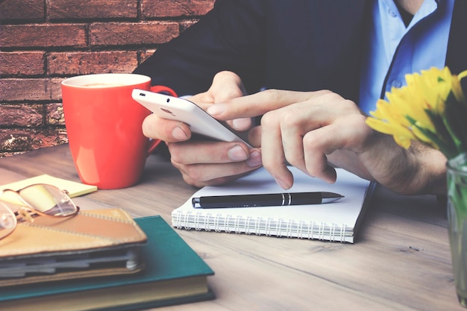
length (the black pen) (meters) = 0.136
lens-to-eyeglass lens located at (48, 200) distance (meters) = 0.669
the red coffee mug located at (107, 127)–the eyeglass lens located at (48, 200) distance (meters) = 0.171
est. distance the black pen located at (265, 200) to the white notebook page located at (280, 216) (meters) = 0.034
